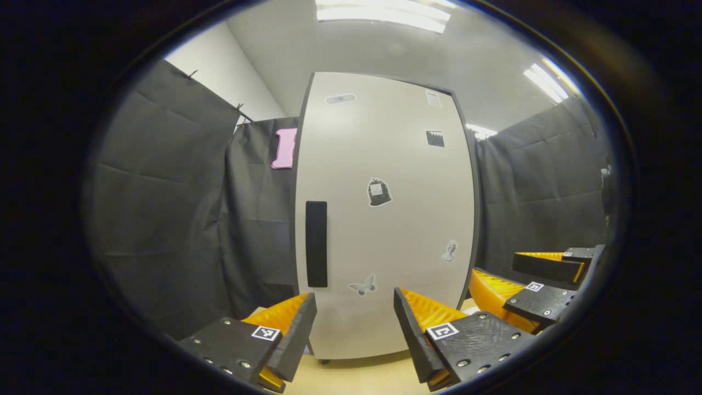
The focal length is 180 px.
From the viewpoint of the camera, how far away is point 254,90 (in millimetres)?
1586

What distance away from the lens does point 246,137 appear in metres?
1.035

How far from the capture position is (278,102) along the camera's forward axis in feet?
7.352

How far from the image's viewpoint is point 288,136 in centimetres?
105.8

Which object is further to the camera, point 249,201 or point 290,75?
point 290,75

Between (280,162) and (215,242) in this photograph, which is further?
(280,162)

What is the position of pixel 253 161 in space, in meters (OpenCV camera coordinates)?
(-0.628, -0.283, 0.986)

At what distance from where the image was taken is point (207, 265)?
647 millimetres

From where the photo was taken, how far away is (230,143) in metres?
0.978

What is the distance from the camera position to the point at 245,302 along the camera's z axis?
29.62 inches

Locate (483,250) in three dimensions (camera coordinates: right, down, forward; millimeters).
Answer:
(889, 385, 878)

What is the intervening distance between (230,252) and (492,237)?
1625 mm

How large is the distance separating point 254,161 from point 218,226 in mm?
525

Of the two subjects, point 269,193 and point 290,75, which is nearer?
point 269,193

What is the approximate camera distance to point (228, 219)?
85.2 cm

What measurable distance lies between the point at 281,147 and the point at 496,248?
160.7 cm

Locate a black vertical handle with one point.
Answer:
(316, 243)

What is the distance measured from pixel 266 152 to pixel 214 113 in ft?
1.824

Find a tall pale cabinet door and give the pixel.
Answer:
[384, 220]
